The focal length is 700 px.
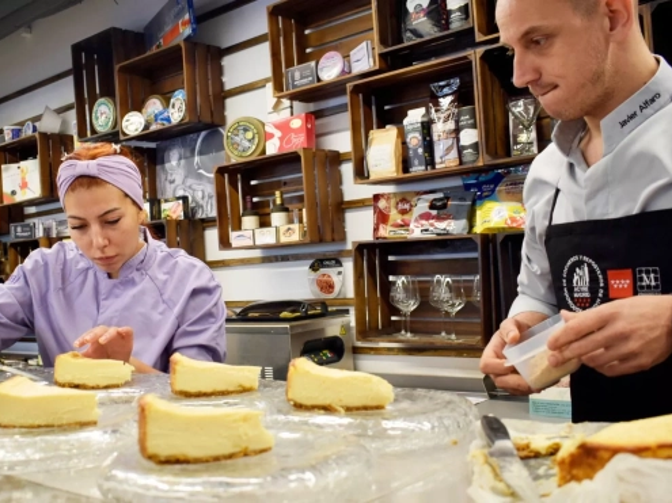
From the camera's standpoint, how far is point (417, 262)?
356cm

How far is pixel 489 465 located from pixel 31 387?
2.42 ft

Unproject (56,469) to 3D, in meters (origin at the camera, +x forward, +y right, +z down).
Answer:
(0.87, -0.35, 0.27)

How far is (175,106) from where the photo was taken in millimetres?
4244

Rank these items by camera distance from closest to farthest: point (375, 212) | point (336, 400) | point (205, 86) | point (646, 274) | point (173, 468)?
point (173, 468)
point (336, 400)
point (646, 274)
point (375, 212)
point (205, 86)

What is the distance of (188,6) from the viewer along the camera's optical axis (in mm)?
4114

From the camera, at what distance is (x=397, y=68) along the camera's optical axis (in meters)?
3.44

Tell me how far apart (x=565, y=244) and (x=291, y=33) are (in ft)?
8.76

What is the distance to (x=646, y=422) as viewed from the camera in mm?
700

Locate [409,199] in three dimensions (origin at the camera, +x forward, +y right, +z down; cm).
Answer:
(349, 36, -26)

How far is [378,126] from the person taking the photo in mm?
3601

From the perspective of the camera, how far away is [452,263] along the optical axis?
3.42m

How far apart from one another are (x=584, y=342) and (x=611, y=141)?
59cm

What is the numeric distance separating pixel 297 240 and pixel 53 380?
223 centimetres

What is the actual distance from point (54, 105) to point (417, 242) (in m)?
3.63

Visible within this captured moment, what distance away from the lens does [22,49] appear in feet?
19.5

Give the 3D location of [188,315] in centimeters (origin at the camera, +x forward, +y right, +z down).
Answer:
(210, -45, 19)

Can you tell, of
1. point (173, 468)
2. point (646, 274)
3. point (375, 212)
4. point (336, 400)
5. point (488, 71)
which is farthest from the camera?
point (375, 212)

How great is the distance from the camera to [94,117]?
4.77 m

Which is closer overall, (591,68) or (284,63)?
(591,68)

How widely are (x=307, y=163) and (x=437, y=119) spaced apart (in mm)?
781

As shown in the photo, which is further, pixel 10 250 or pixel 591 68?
pixel 10 250
